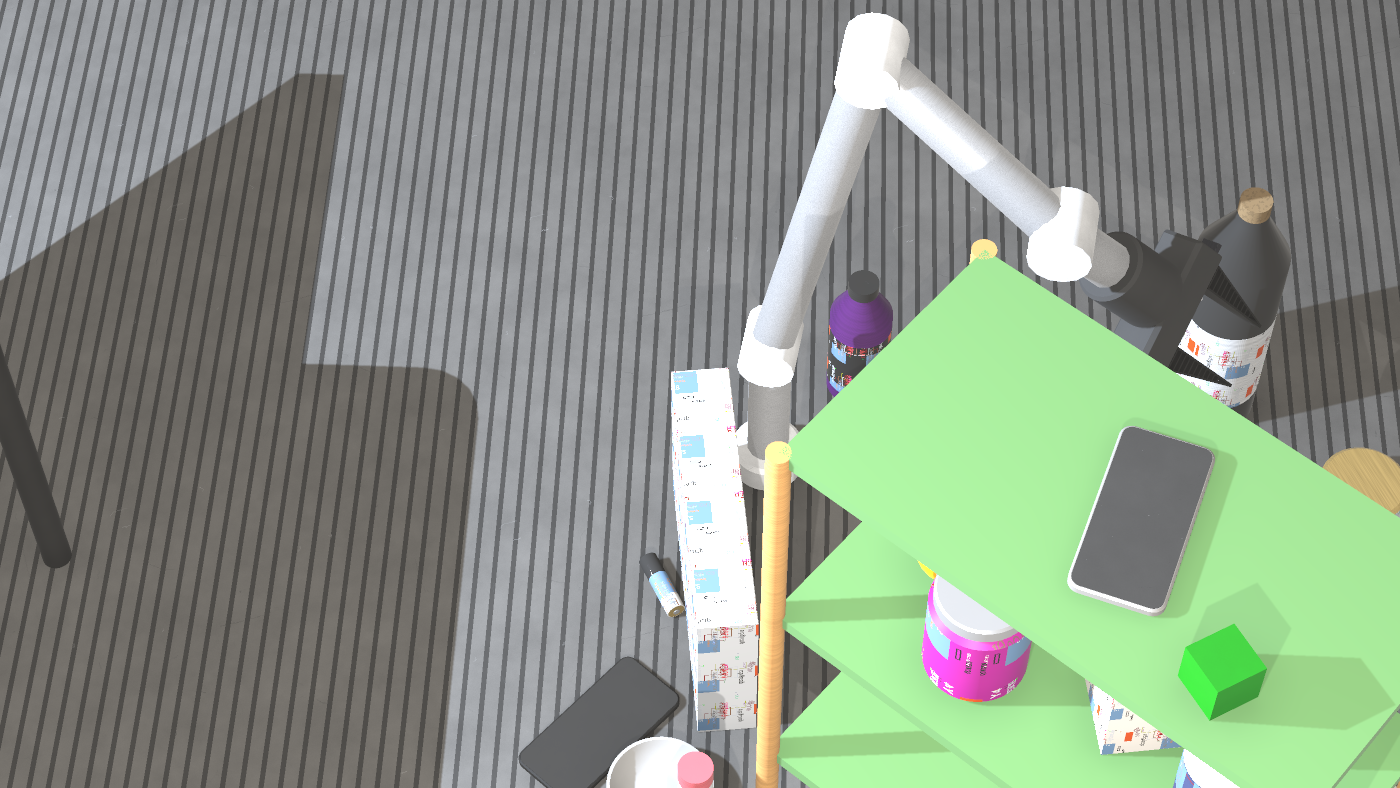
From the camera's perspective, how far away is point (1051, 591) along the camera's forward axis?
6.442ft

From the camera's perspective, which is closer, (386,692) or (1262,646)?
(1262,646)

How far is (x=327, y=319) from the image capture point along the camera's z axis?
9.630 feet

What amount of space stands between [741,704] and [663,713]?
0.082m

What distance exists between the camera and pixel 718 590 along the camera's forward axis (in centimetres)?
252.9

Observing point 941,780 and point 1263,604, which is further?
point 941,780

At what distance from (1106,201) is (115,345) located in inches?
40.66

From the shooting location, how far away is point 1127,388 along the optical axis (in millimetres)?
2060

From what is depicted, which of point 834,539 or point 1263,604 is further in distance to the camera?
point 834,539

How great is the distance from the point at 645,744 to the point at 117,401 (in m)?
0.664

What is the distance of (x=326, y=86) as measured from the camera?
3.114 m

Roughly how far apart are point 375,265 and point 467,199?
0.412 ft

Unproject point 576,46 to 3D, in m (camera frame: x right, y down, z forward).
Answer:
(-0.135, -0.379, 3.146)

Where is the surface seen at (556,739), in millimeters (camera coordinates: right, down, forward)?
(-132, 317, 2650)

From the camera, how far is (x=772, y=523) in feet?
6.852

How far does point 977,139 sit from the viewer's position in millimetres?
2316

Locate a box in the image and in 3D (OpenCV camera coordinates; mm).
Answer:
(714, 550), at (13, 138, 2552)

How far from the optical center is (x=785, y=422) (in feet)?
9.032

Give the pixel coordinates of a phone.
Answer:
(1141, 521)
